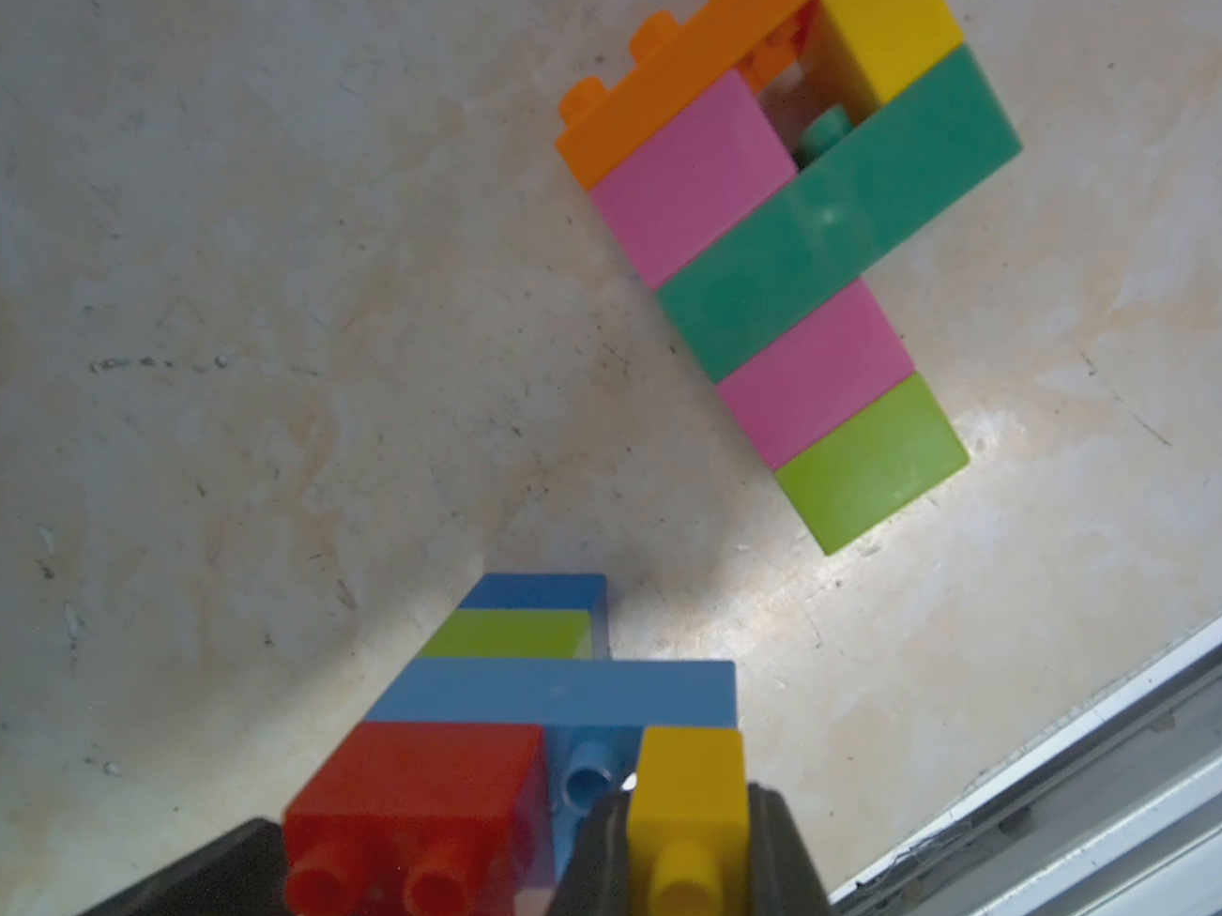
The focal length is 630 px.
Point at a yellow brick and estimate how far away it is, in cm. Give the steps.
Pixel: (692, 816)
Edge pixels: (628, 848), (747, 848)
Size in pixels = 747 - 628 = 119 px
Real size ≈ 1.4 cm
Distance = focal length · real size / size in pixels = 630 · 1.4 / 119 = 7.4 cm
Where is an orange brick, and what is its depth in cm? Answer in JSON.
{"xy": [741, 30], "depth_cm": 10.0}
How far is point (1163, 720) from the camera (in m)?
0.165
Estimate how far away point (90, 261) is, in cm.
14.5
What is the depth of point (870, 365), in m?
0.111
